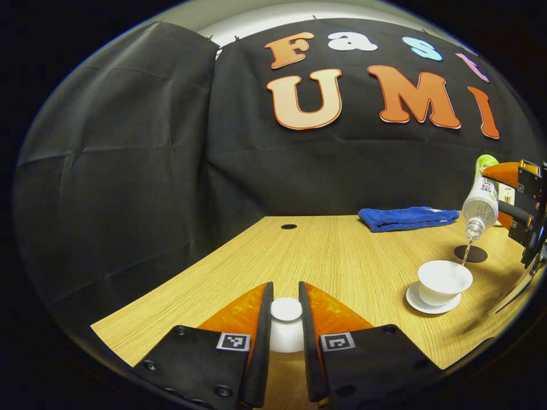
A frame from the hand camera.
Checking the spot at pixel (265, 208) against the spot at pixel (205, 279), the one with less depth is the spot at pixel (205, 279).
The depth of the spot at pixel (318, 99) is 59.5 cm.
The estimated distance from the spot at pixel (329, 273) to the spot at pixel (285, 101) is 71.8 cm.
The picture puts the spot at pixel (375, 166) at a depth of 59.3 cm.
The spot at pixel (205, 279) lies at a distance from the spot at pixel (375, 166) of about 67.4 cm.
